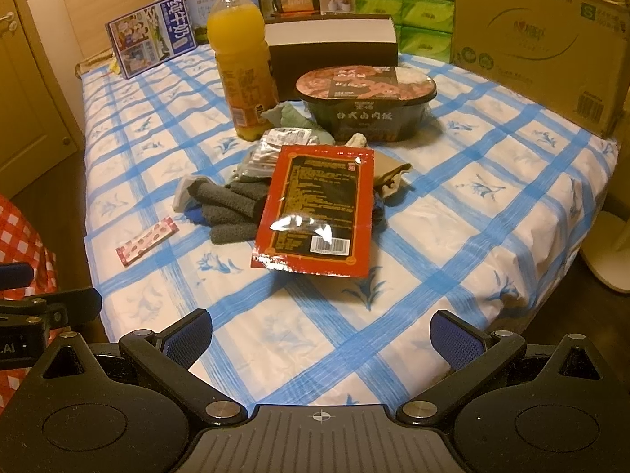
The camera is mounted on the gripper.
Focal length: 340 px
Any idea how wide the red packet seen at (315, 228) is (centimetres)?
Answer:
10.8 cm.
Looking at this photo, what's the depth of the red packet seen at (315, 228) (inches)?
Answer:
12.9 in.
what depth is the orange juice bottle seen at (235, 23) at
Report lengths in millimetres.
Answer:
400 mm.
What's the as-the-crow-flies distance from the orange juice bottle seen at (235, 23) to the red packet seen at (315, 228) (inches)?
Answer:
12.7 in.
